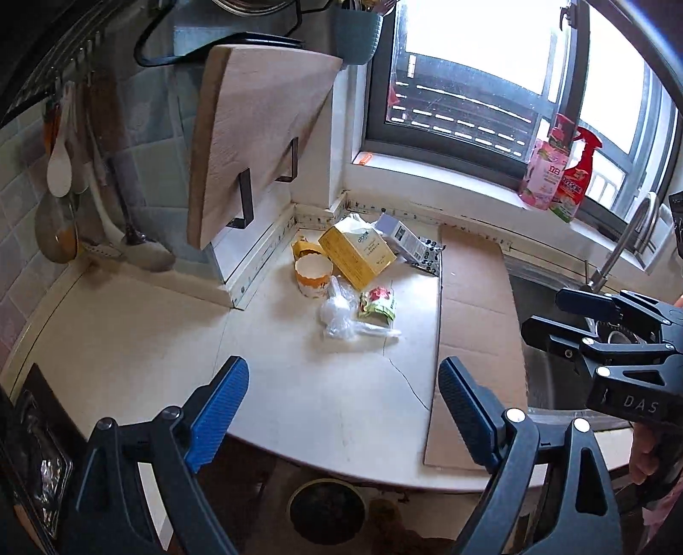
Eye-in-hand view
Question: Is the paper cup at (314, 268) too wide to fit in a gripper that opens to 11 centimeters? Reply YES or NO.
Answer: NO

Question: where is the paper cup at (314, 268) relative to the wooden cutting board at (261, 97) in camera left/right, up/down, forward/back terms?
Answer: Right: 3.7 centimeters, then down: 15.5 centimeters, then forward: 20.7 centimeters

